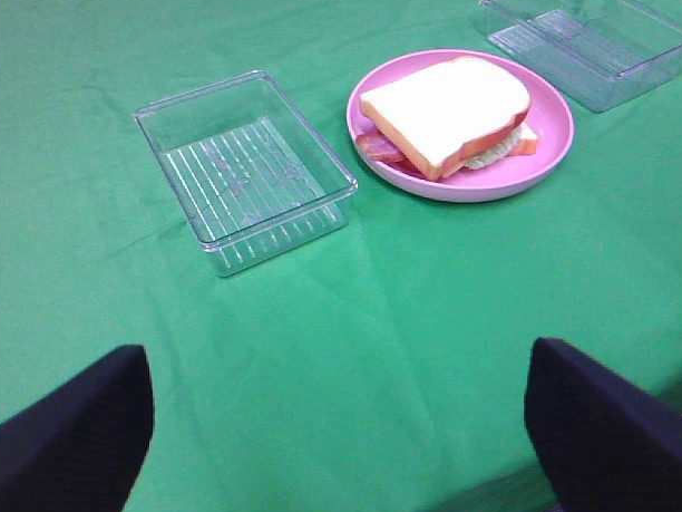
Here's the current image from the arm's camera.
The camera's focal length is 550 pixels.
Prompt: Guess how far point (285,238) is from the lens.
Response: Approximately 45.5 centimeters

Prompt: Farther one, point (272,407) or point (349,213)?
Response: Point (349,213)

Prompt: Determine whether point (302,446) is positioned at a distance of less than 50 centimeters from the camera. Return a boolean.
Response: True

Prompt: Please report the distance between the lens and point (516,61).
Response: Approximately 62.6 centimeters

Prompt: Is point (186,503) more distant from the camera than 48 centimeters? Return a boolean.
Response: False

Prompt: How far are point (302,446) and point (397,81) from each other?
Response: Approximately 33.9 centimeters

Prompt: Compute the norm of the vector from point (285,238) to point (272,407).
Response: Approximately 14.2 centimeters

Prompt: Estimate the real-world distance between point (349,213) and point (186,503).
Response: Approximately 24.7 centimeters

